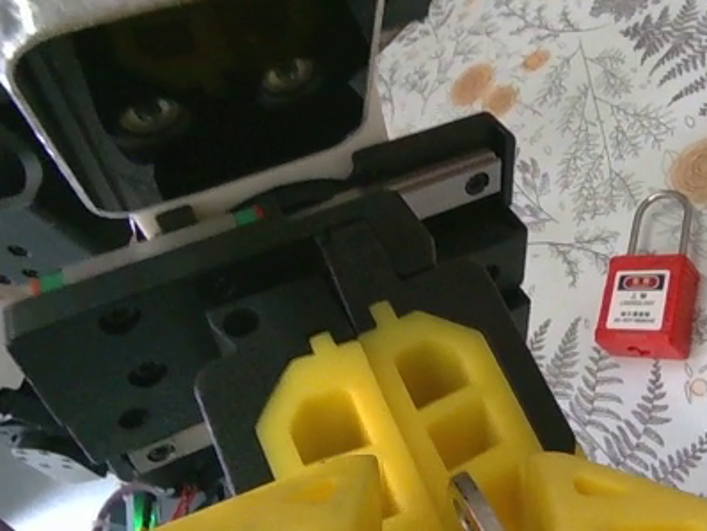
Question: The padlock at (645, 299) or point (475, 212), which one's closer?
Answer: point (475, 212)

Question: Which has more distance from the camera: point (444, 23) or point (132, 103)?
Answer: point (444, 23)

Question: Estimate the distance between the camera and point (601, 36). Round it.
Answer: 44 cm

Question: Could you tell me how far apart point (132, 103) and point (475, 212) really are? Round it.
Answer: 9 cm

Question: What's the distance to point (665, 498) from the camera position? Round it.
Answer: 7 cm

Question: How distant is the padlock at (645, 299) from point (164, 462)? Round it.
Answer: 23 cm

Question: Which of these is closer to the viewer: point (164, 462) or point (301, 269)?
Answer: point (301, 269)

